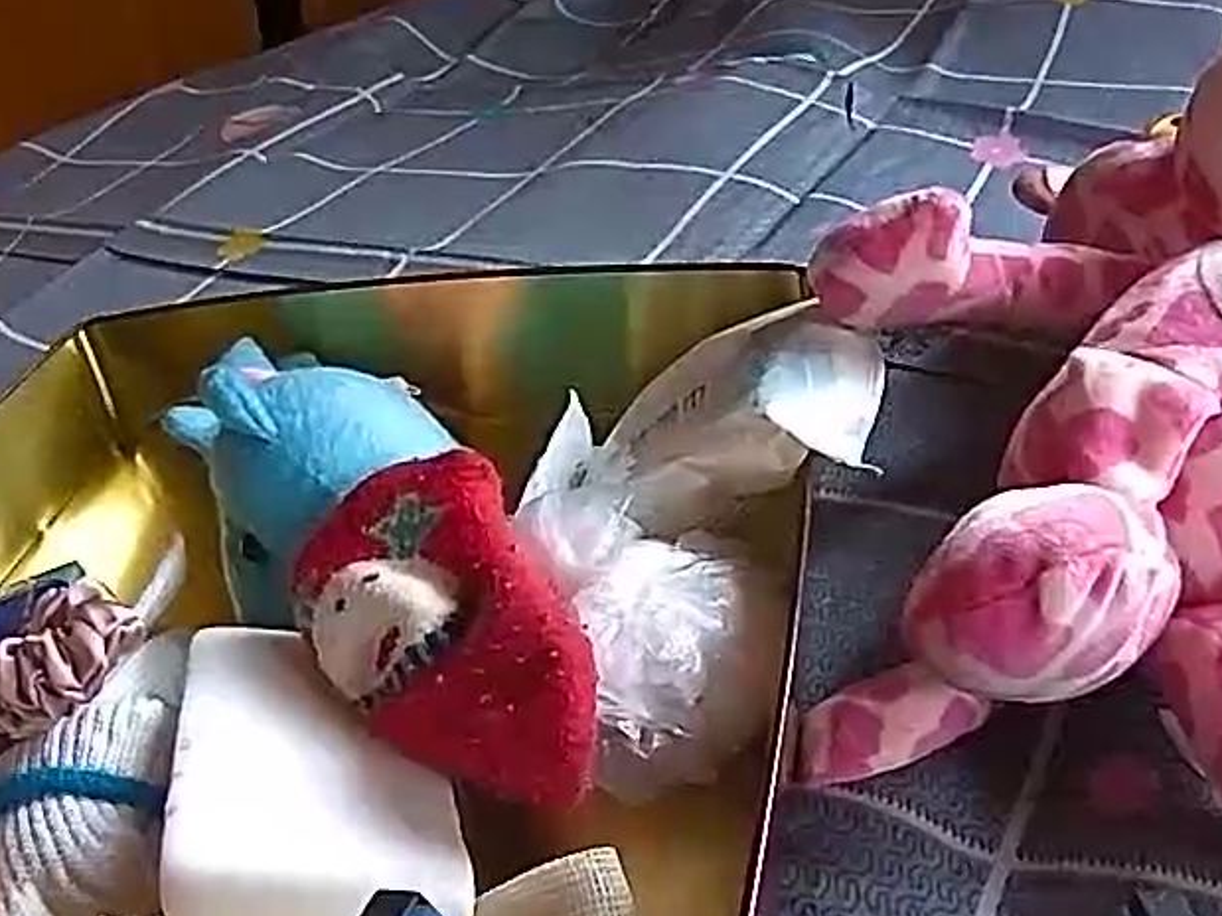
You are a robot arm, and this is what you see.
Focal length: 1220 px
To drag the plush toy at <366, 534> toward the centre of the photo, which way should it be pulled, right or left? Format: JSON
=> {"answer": "right"}
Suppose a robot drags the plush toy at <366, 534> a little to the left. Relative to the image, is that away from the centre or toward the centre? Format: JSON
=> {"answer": "away from the centre"}
